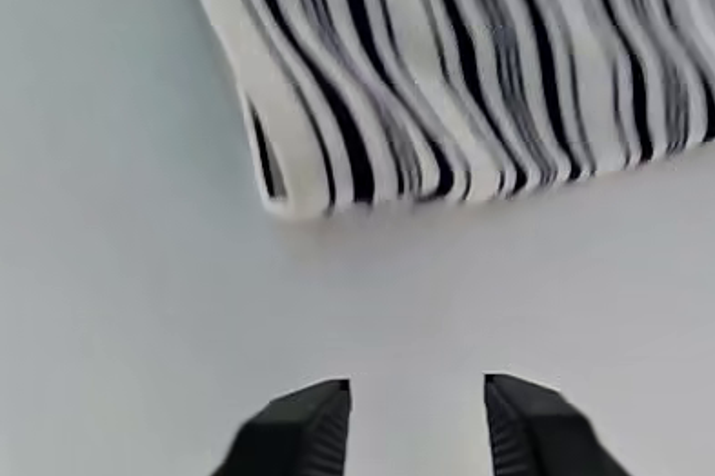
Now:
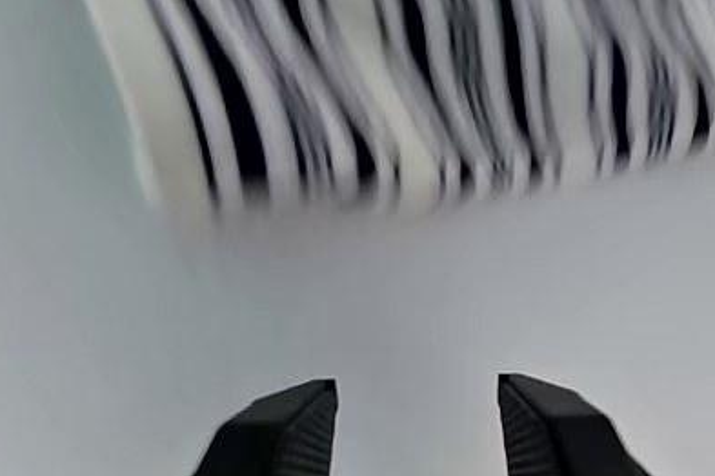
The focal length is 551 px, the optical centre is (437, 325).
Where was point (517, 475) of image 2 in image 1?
on the gripper
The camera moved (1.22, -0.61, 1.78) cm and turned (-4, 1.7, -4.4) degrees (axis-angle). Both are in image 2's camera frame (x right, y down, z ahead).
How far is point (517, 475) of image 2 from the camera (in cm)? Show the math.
In image 1: it moves with the camera, so can't triangulate
Estimated depth ≈ 8.5 cm
